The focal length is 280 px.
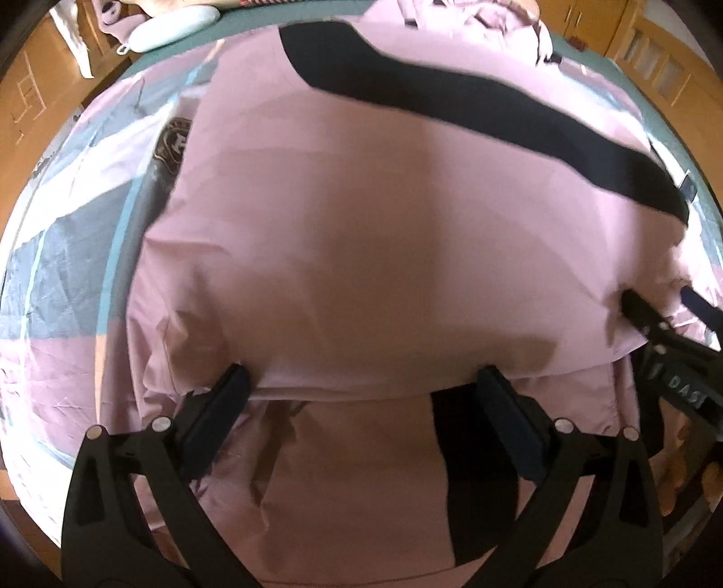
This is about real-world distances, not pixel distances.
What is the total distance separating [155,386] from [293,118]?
5.60 inches

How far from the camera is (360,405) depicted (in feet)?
0.365

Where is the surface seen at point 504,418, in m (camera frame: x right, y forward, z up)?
(0.051, 0.082, -0.047)

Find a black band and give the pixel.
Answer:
[475, 113]

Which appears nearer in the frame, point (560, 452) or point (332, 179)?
point (560, 452)

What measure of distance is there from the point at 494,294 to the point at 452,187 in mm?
50

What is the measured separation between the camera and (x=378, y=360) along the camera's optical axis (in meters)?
0.109

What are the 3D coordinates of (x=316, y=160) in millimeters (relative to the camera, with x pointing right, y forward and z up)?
(-20, 110, 55)

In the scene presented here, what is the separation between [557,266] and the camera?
11.0 cm

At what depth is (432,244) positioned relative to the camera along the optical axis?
0.110 meters

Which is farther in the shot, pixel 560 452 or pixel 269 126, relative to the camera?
pixel 269 126

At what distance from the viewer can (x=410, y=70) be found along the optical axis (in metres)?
0.109

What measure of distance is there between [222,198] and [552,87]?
0.213m

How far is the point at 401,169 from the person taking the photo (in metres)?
0.110

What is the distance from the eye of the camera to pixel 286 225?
0.109m

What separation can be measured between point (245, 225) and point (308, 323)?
0.050 meters

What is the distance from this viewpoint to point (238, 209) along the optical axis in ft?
0.362

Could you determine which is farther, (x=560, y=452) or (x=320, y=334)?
(x=320, y=334)

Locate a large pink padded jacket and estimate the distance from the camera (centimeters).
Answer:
[362,217], 11.0 centimeters
